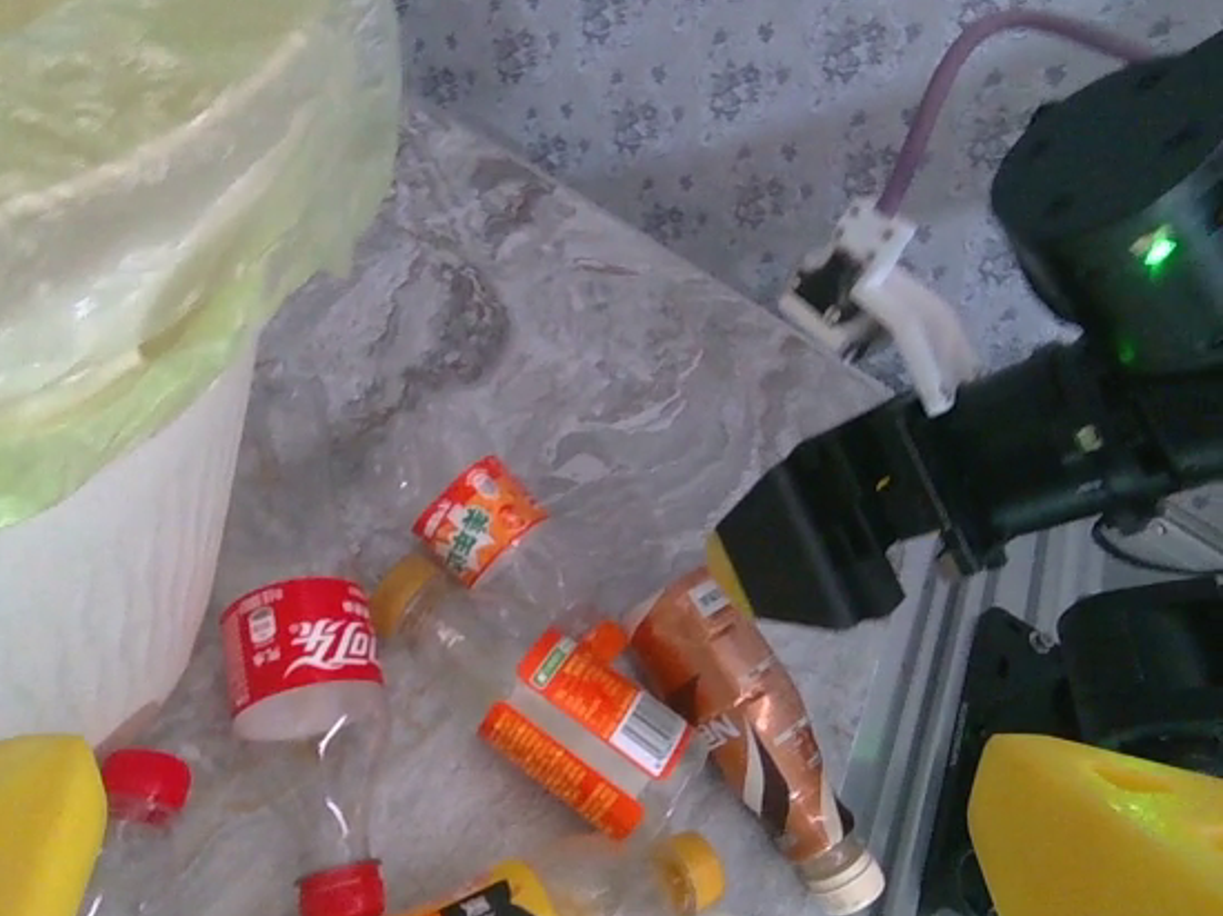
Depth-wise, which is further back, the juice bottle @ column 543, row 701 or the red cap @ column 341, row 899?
juice bottle
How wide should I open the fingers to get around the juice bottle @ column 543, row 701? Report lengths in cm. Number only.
5.5
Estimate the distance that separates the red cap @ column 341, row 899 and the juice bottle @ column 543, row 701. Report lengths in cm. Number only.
10.6
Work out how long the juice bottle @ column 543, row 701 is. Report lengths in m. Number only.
0.173
